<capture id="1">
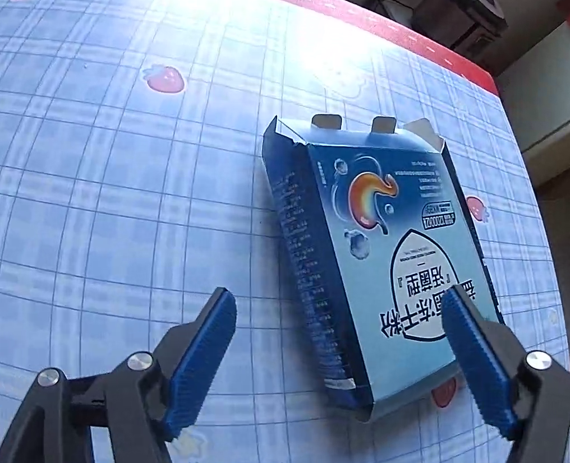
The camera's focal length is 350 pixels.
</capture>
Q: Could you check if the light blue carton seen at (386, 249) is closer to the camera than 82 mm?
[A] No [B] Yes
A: A
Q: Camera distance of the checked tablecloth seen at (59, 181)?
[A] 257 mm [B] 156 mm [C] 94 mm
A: B
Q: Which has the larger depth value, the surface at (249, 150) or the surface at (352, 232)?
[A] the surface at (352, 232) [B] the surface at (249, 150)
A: B
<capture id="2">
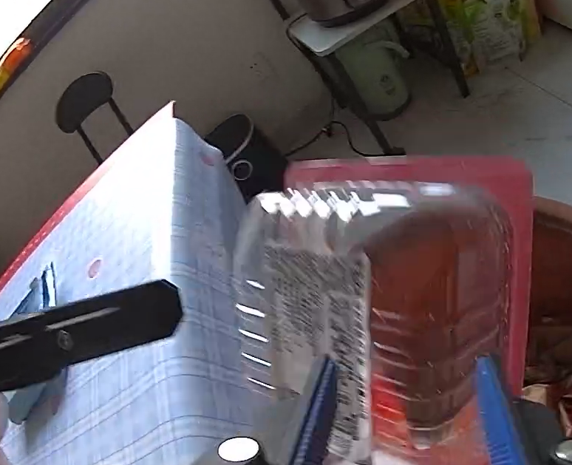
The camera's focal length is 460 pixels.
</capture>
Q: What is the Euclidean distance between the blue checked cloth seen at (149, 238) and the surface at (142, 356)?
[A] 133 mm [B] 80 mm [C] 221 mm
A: A
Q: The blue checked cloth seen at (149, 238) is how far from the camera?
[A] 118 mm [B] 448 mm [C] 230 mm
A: B
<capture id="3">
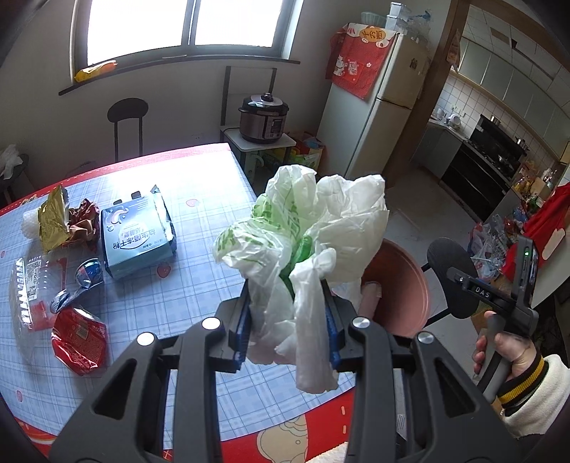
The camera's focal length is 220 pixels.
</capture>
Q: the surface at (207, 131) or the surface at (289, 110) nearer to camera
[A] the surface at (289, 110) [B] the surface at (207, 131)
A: B
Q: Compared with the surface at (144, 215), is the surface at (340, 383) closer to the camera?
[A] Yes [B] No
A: A
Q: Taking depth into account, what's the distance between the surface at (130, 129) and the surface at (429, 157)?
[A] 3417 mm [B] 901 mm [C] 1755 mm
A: A
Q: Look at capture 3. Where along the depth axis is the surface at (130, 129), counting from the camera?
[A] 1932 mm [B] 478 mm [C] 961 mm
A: C
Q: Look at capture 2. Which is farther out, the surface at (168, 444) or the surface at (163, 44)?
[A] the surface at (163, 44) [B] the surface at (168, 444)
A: A
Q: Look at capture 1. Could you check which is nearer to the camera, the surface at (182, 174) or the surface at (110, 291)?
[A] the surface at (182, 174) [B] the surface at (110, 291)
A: B
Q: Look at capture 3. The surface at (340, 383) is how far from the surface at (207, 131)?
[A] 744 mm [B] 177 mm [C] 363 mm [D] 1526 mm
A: D
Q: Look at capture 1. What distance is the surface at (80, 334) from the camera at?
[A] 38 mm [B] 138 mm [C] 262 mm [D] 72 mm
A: B
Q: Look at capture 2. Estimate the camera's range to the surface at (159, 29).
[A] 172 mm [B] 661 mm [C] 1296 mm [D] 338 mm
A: C
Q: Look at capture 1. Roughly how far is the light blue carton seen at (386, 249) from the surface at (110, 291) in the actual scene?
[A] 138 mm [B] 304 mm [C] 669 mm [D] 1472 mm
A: A
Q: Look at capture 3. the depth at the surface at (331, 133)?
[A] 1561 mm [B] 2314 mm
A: A
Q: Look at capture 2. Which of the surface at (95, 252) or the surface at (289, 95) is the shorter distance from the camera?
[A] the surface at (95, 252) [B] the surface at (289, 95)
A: A
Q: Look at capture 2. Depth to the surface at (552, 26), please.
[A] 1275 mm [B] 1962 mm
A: A
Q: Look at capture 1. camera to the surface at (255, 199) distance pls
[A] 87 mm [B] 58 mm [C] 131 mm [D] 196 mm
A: D
